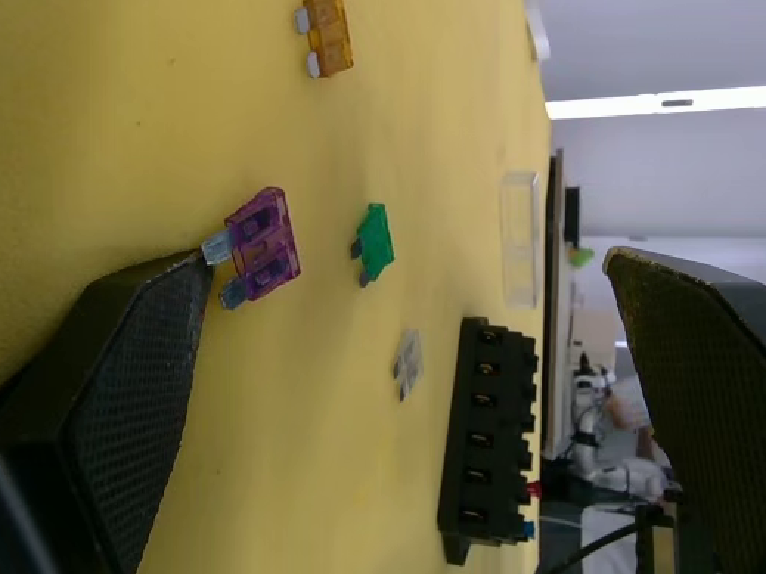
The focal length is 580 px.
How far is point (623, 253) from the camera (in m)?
0.096
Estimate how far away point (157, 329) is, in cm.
7.0
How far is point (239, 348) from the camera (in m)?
0.103
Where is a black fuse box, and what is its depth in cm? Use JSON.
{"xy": [484, 441], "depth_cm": 24.0}
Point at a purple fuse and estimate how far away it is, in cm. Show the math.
Location: (261, 254)
Opposite edges: (238, 209), (269, 291)
Size in pixels = √((269 − 238)² + (291 − 209)²) = 88 px
True size ≈ 1.5 cm
Distance from the camera = focal length × true size ÷ size in pixels = 580 × 1.5 ÷ 88 = 9.9 cm
